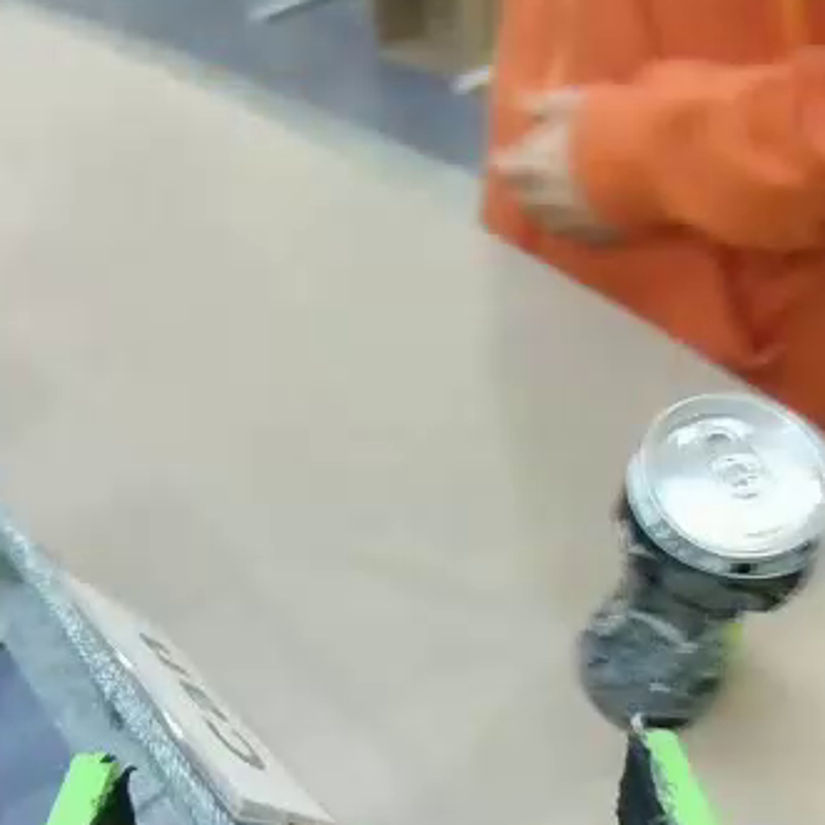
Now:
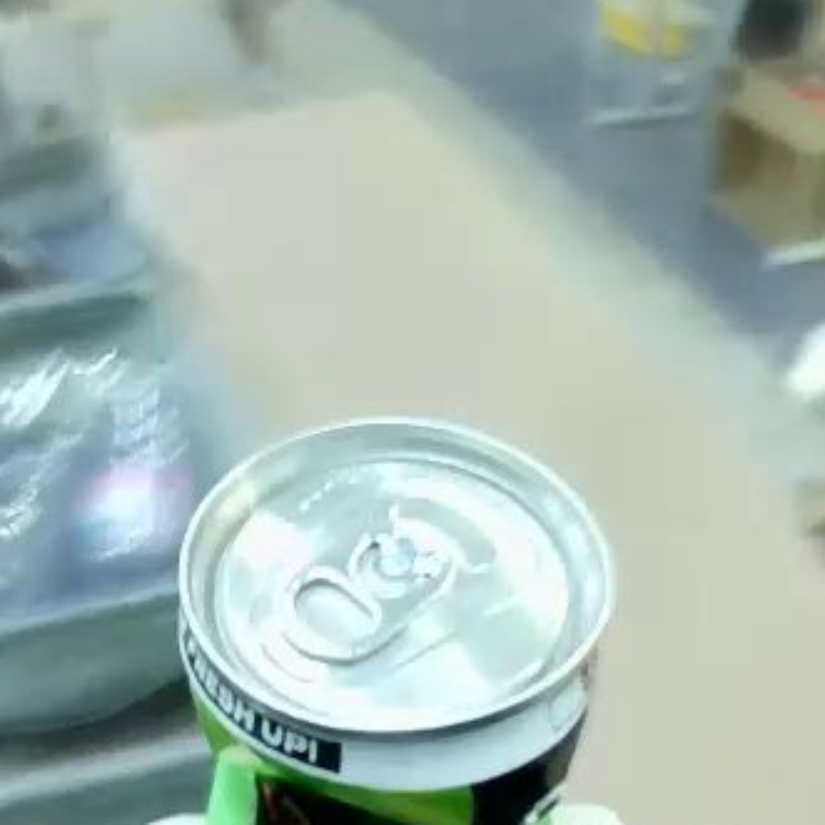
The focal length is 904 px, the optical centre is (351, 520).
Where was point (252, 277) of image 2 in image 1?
out of view
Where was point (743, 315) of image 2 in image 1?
[443, 143]
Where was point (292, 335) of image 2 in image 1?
out of view
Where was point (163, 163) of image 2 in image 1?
out of view
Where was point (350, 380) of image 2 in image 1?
out of view
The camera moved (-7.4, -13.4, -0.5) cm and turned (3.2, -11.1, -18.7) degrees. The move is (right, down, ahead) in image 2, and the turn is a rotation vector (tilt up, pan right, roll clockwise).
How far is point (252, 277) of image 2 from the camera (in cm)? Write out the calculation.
In image 1: out of view, so can't triangulate
Estimated depth ≈ 73.0 cm
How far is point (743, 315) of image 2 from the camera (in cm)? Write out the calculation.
In image 1: (443, 143)
Lens distortion: too large to triangulate
Estimated depth ≈ 216.8 cm
